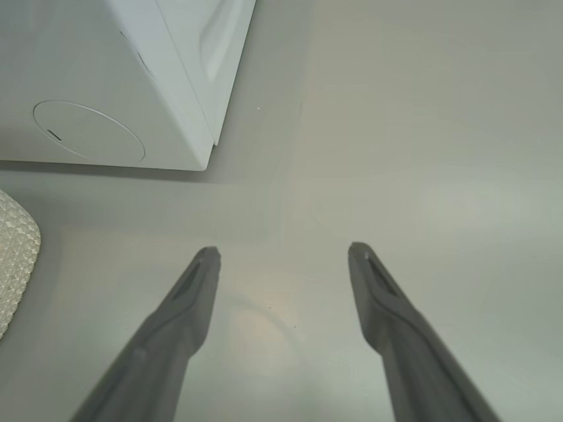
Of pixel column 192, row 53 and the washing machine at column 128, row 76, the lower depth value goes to the washing machine at column 128, row 76.
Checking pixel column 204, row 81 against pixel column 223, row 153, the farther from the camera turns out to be pixel column 223, row 153.
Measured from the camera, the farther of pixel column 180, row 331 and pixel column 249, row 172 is pixel column 249, row 172.
